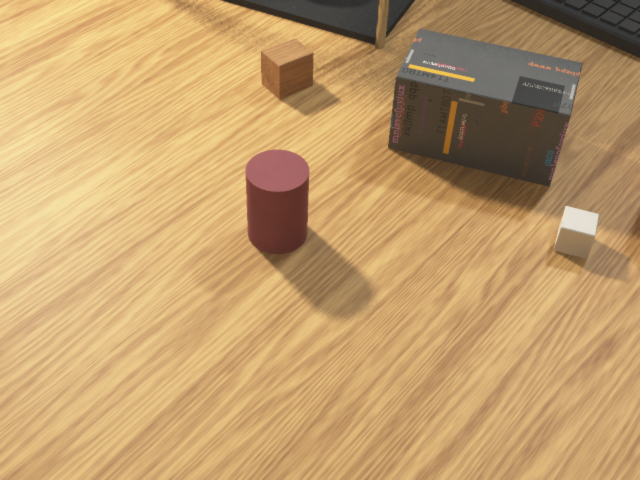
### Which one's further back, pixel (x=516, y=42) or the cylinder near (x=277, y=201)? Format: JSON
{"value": "pixel (x=516, y=42)"}

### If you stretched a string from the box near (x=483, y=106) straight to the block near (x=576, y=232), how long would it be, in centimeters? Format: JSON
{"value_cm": 11.4}

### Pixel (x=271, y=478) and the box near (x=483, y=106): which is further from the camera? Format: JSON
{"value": "box near (x=483, y=106)"}

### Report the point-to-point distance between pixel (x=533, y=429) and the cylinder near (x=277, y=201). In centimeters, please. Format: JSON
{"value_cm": 21.4}

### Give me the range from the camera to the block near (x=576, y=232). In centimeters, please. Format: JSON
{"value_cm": 60.5}

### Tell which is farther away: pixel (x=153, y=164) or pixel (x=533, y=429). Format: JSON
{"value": "pixel (x=153, y=164)"}

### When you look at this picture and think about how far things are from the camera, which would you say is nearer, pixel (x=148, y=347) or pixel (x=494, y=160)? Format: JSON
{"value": "pixel (x=148, y=347)"}

